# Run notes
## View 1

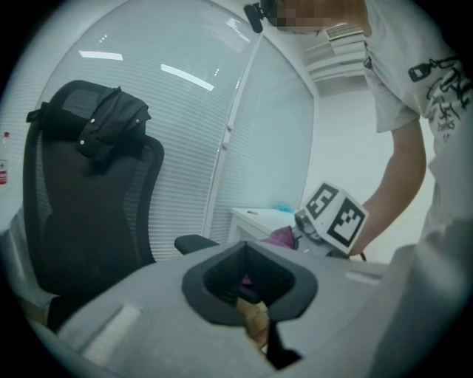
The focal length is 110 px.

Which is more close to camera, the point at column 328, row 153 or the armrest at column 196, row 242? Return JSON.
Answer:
{"answer": "armrest at column 196, row 242"}
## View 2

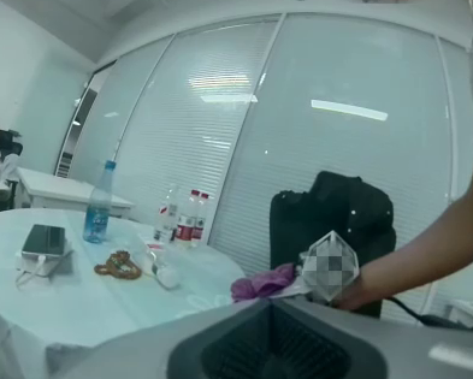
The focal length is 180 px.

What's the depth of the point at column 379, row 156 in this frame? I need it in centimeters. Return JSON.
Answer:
{"answer_cm": 69.8}
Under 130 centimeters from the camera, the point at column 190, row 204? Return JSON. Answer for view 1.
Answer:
{"answer": true}
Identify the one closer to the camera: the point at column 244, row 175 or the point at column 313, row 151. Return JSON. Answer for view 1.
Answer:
{"answer": "point at column 244, row 175"}
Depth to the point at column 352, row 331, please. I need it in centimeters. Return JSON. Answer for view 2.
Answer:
{"answer_cm": 5.2}
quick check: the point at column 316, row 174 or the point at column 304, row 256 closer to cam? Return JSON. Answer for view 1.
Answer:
{"answer": "point at column 304, row 256"}
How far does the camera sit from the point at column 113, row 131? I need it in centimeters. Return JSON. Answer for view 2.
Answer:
{"answer_cm": 156.1}
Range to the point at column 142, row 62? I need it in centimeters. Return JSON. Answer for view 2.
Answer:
{"answer_cm": 170.3}
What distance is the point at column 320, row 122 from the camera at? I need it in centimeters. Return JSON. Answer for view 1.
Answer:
{"answer_cm": 127.5}
